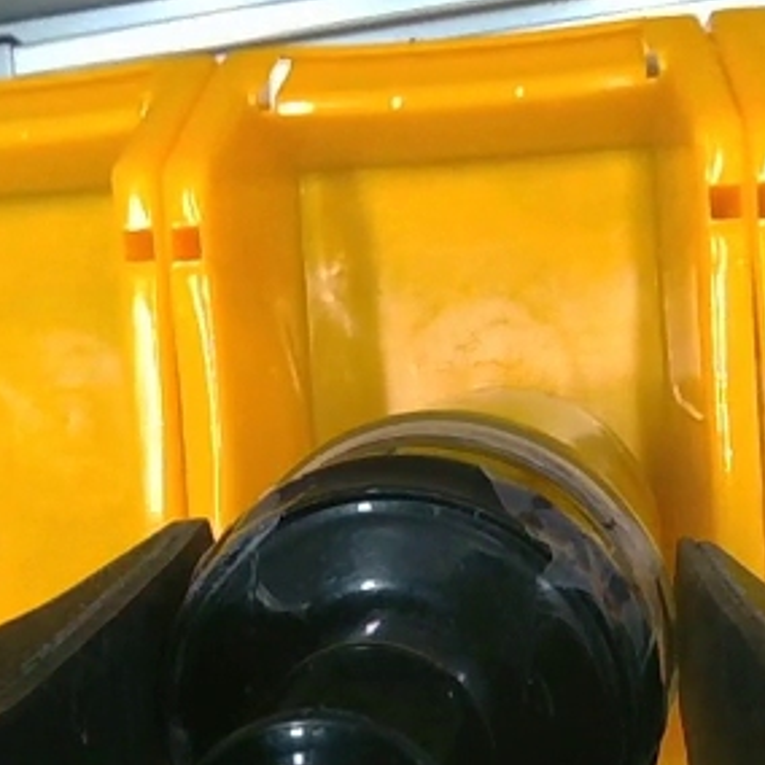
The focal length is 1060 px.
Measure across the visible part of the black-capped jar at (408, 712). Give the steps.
Physical span ≈ 5.6 cm
Edges: (173, 717), (666, 708)
Apparent span = √((666 − 173)² + (717 − 708)²) = 493 px
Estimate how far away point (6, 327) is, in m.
0.298
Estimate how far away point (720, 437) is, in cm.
21.1
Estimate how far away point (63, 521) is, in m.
0.299
